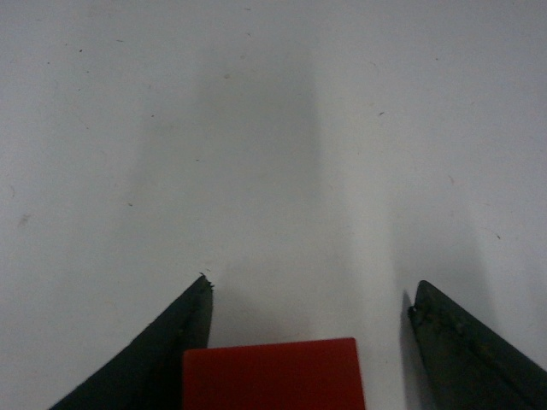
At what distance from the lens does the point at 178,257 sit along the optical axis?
0.349ft

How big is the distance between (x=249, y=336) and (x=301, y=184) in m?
0.05

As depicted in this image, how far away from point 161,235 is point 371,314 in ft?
0.23

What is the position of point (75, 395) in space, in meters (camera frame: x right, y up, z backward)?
(-0.037, -0.032, -0.060)

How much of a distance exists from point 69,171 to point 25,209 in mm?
19

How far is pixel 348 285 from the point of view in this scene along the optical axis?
0.11 metres

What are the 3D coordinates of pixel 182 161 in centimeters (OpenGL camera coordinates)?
(-3.6, 1.8, -12.2)

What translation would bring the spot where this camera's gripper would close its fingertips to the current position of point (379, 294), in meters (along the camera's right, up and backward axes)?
(0.020, -0.002, -0.003)

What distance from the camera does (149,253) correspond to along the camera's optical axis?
0.11 metres

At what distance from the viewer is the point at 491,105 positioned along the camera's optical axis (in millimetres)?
135

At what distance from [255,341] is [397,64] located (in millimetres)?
120

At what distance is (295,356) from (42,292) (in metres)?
0.08

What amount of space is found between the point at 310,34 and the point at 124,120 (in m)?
0.08

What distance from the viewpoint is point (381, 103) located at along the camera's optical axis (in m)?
0.13

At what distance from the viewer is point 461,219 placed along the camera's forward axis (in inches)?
4.58

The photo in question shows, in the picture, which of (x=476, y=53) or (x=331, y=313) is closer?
(x=331, y=313)

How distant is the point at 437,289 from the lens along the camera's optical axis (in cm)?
9.0

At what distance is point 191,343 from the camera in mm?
82

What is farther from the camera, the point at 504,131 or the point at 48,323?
the point at 504,131

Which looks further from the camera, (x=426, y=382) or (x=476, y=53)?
(x=476, y=53)

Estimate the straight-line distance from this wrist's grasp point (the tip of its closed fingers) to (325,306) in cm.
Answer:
0.6

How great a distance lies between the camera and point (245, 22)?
146 millimetres

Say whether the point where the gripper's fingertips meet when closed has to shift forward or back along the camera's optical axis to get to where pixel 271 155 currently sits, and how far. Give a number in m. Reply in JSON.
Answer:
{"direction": "forward", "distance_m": 0.023}

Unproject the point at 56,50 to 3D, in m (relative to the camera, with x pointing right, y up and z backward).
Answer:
(-0.092, 0.066, -0.139)

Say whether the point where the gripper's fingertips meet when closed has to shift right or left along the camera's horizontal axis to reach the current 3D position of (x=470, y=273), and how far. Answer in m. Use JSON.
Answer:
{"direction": "right", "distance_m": 0.050}
